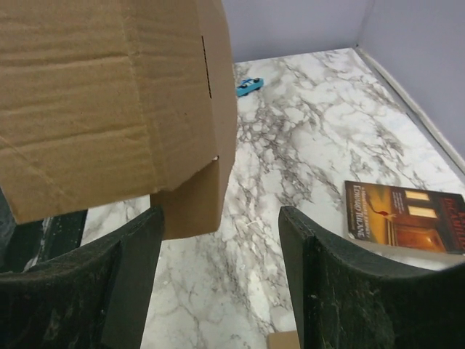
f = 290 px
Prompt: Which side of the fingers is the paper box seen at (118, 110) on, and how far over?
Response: The side-to-side move that centers the gripper on the paper box seen at (118, 110) is 27 mm left.

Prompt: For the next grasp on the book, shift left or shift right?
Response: To center on the book, the arm must translate right.

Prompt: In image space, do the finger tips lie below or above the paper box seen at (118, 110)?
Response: The finger tips appear below the paper box seen at (118, 110) in the frame.

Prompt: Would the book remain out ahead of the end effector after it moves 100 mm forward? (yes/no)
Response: yes

